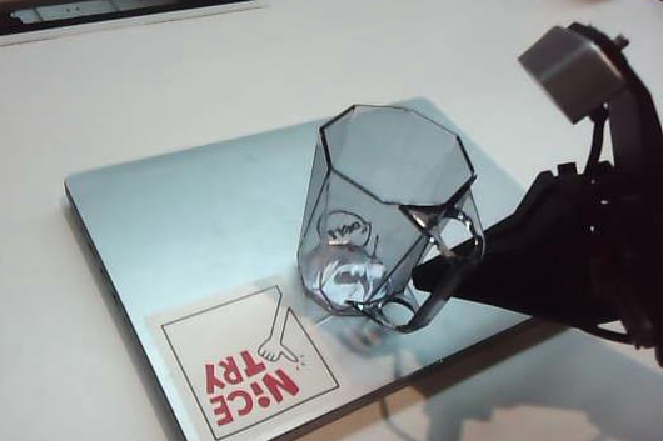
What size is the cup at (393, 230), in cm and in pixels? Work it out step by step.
Physical size: about 12.3 cm
Opposite edges: (378, 321), (414, 109)
Size in the image = sqrt((414 - 378)^2 + (321 - 109)^2) = 215 px
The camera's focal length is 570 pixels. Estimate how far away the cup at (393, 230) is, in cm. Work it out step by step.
Depth = focal length * physical size / size in the image = 570 * 12.3 / 215 = 32.6 cm
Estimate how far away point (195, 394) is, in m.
0.302
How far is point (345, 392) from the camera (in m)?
0.317
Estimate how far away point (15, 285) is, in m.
0.350
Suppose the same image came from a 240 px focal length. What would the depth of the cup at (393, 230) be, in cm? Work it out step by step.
Depth = focal length * physical size / size in the image = 240 * 12.3 / 215 = 13.7 cm
